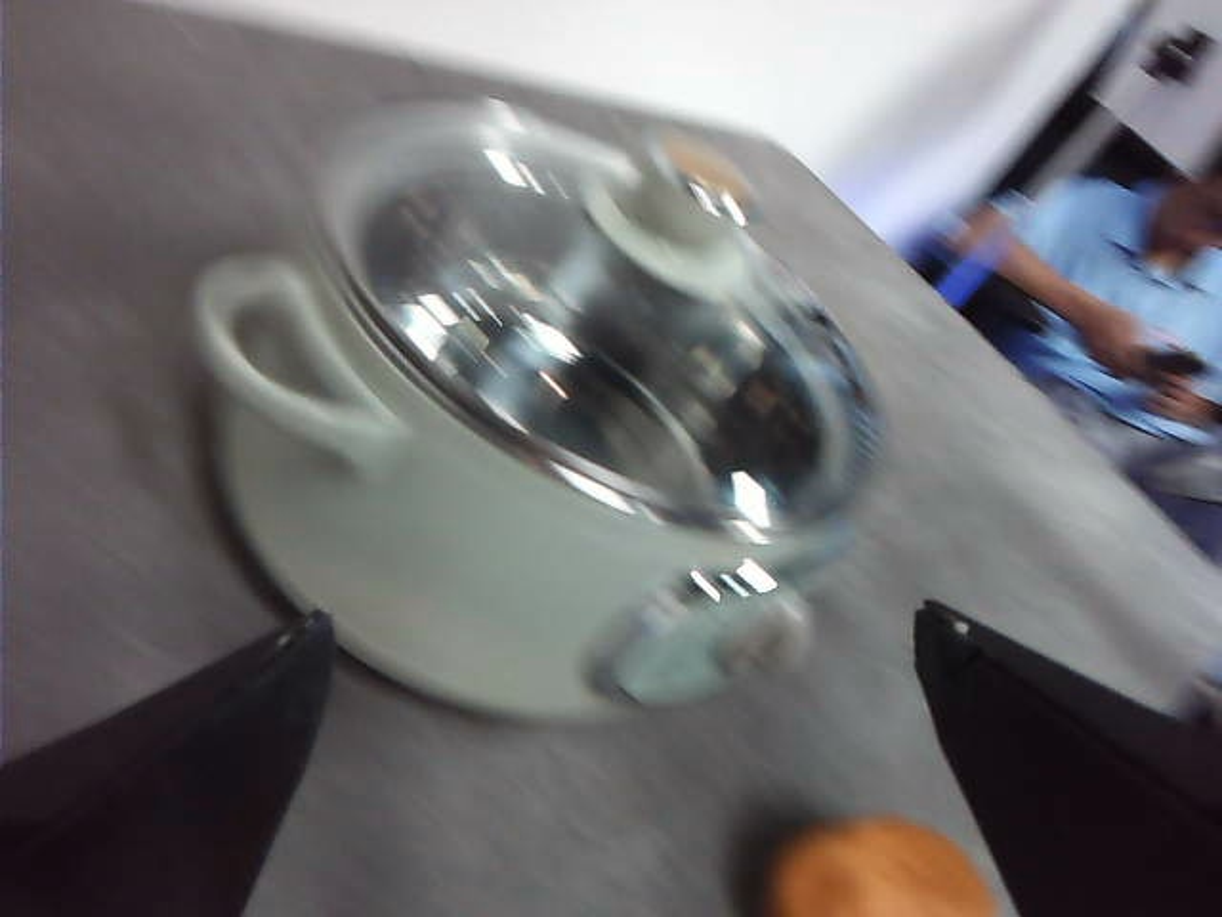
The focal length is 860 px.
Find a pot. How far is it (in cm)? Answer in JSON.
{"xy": [480, 514], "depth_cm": 25.2}
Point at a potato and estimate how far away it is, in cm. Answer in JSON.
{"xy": [879, 872], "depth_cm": 31.9}
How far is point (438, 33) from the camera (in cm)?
77.0
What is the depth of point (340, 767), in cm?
29.8
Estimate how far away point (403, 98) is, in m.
0.701
